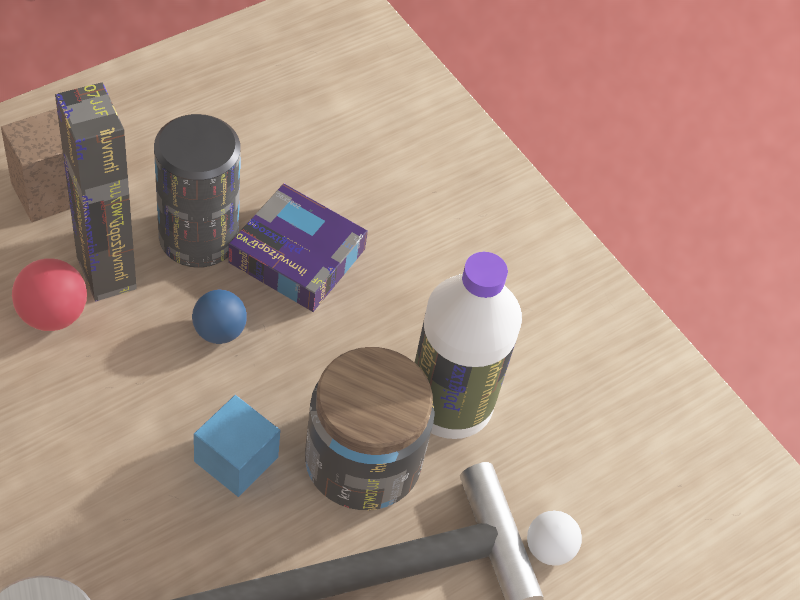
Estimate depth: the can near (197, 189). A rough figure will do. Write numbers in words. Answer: one thousand seventy-eight millimetres
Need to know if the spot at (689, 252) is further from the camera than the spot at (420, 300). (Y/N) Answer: Y
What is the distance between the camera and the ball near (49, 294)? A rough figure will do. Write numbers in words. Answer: one thousand seventy-five millimetres
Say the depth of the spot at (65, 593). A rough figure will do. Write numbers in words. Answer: eight hundred thirty-seven millimetres
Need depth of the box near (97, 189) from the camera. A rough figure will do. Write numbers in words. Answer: one thousand twenty-six millimetres
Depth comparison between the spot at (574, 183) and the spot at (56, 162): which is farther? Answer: the spot at (574, 183)
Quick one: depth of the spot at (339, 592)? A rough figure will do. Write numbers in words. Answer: one thousand four millimetres
